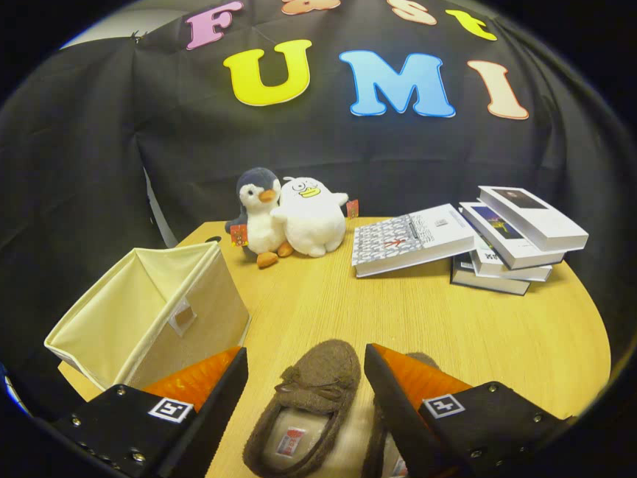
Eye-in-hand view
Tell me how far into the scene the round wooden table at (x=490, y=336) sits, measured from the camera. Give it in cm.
27.6 cm
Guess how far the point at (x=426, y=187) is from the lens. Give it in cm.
73.8 cm
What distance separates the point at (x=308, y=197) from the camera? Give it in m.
0.523 m
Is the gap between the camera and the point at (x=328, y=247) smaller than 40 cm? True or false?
False
